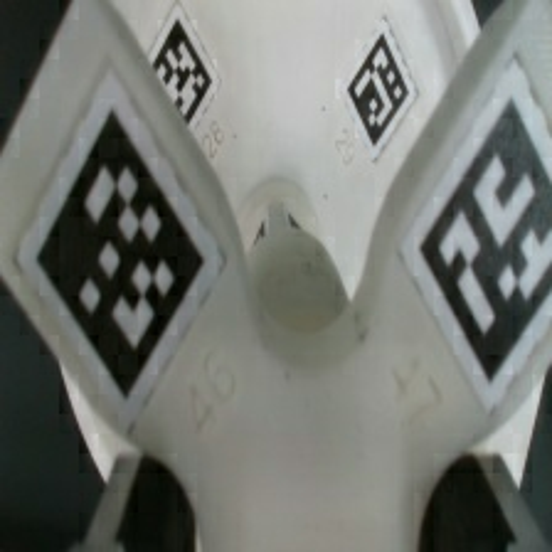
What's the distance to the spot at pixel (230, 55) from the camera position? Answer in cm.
17.0 cm

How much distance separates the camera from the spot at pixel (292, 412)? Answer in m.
0.069 m

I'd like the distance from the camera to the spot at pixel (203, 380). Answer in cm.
6.7 cm

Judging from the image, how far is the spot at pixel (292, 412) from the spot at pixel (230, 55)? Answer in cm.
12.3 cm

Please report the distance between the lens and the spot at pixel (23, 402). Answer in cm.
19.2 cm

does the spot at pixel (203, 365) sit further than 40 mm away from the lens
yes

